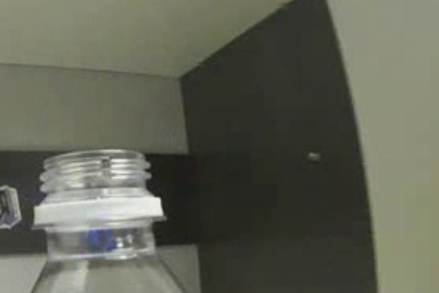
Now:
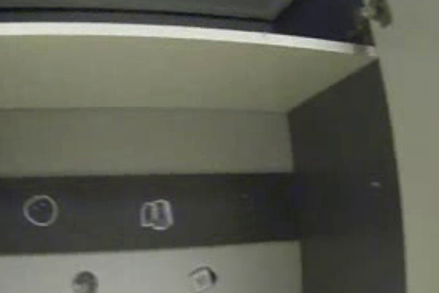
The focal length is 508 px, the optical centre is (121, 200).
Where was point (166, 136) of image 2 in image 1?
[15, 99]
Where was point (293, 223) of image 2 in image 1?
[188, 222]
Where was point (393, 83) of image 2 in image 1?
[343, 14]
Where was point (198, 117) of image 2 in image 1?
[60, 76]
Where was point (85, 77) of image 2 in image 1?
out of view
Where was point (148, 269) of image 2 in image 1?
out of view
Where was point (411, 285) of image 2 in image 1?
out of view
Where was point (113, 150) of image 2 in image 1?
out of view
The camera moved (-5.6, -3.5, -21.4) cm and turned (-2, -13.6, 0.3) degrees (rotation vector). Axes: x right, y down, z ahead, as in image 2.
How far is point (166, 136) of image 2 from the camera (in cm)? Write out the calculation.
Same point in image 1: (15, 99)
Lens distortion: too large to triangulate
Estimated depth ≈ 76.1 cm
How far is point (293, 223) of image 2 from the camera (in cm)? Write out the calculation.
Same point in image 1: (188, 222)
Lens distortion: too large to triangulate
Estimated depth ≈ 78.2 cm
